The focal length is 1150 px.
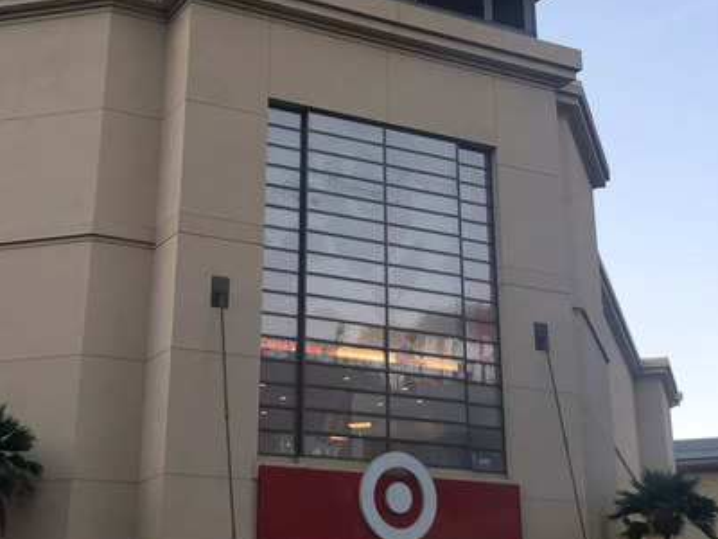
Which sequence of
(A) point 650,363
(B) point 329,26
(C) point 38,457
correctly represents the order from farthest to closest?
(A) point 650,363, (B) point 329,26, (C) point 38,457

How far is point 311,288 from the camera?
26072 millimetres

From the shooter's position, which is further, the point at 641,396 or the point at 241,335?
the point at 641,396

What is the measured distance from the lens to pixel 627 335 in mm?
48611

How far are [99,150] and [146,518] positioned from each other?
8311mm

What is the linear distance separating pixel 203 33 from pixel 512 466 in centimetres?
1226

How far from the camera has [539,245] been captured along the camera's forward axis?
29.1m

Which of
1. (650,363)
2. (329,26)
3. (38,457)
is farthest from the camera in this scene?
(650,363)

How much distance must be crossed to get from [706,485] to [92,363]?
179 ft

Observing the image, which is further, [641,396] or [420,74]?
[641,396]

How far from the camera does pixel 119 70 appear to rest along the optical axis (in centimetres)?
2690

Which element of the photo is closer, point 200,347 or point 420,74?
point 200,347

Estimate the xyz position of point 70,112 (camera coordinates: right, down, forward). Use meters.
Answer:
(-6.56, -3.58, 26.57)

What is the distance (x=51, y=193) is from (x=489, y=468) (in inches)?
460

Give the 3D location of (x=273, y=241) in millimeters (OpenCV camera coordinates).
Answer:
(-1923, -627, 26099)

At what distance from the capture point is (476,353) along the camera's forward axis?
1075 inches

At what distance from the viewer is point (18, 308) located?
81.9 feet

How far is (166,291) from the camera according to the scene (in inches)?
971

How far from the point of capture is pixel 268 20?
27.6 meters

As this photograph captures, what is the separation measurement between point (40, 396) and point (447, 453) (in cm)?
896

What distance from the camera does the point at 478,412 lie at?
2670 cm

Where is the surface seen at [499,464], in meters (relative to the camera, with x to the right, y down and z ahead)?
(3.27, 4.52, 26.43)

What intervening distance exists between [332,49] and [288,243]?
17.2 ft
